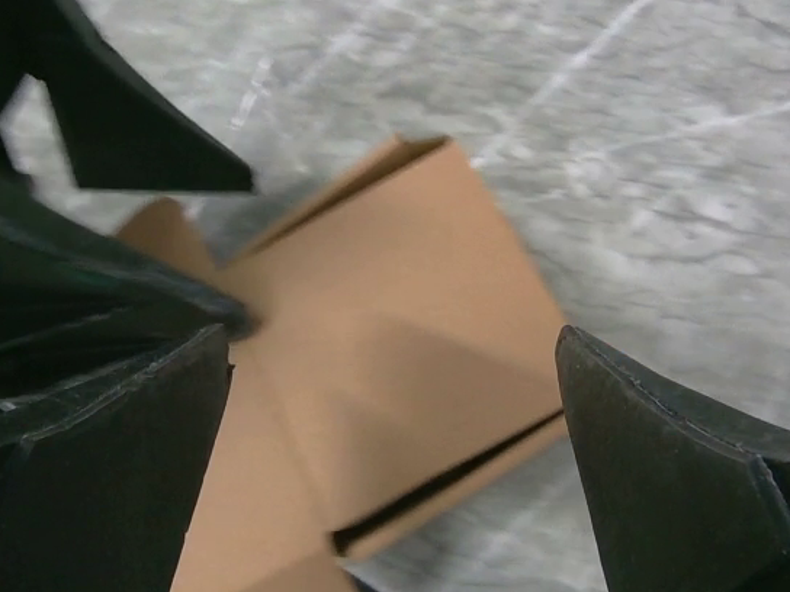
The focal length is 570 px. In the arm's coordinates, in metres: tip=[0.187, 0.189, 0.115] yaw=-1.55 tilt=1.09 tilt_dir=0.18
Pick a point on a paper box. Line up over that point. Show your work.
Paper box: at (395, 375)
Spot straight below the gripper: (436, 349)
Offset right in the picture ≈ -0.013 m
Offset up in the picture ≈ -0.009 m
Picture right, in the arm's axes = (cos(yaw), sin(yaw)) = (cos(-1.55), sin(-1.55)) = (0.021, -1.000)
Picture up, in the arm's axes = (-sin(yaw), cos(yaw)) = (1.000, 0.021)
Move = offset right × picture right + offset up × picture up = -0.013 × (0.021, -1.000) + (-0.009) × (1.000, 0.021) = (-0.009, 0.013) m
Target = tip + move = (0.187, 0.189) + (-0.009, 0.013) = (0.178, 0.202) m
Distance to move = √((-0.009)² + 0.013²) = 0.016 m
Lined up to begin with (within 0.02 m)? 0.016 < 0.02, so yes
